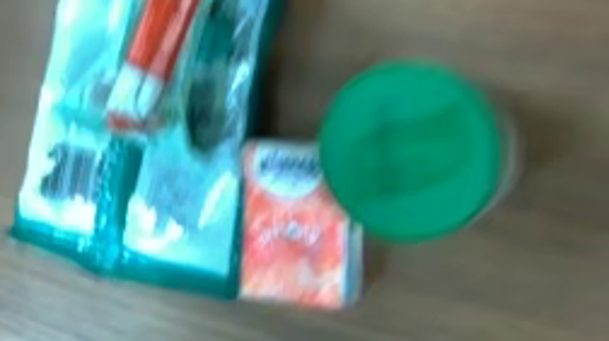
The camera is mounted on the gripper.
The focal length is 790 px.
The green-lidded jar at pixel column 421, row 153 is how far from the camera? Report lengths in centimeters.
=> 27.8 centimeters.
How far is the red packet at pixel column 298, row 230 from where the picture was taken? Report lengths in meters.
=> 0.358 meters.
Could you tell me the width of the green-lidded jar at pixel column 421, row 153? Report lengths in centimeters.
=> 6.6 centimeters.
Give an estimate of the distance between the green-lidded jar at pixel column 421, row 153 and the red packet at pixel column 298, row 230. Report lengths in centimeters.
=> 9.6 centimeters.
